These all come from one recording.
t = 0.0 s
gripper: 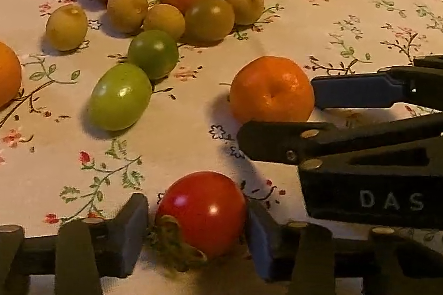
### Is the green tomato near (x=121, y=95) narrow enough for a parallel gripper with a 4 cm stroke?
yes

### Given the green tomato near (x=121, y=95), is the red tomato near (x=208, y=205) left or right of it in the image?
right

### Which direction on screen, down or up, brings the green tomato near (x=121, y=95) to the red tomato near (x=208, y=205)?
down

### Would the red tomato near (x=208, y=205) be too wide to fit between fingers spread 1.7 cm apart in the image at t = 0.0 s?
yes

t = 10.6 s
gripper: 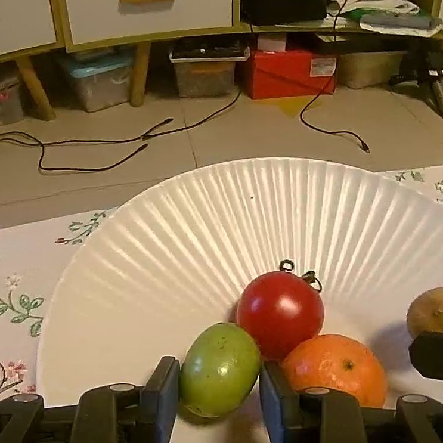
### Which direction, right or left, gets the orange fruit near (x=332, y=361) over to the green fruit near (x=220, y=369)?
left

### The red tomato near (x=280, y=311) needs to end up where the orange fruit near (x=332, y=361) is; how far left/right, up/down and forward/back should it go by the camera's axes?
right 1.5 cm / down 1.5 cm / back 2.6 cm

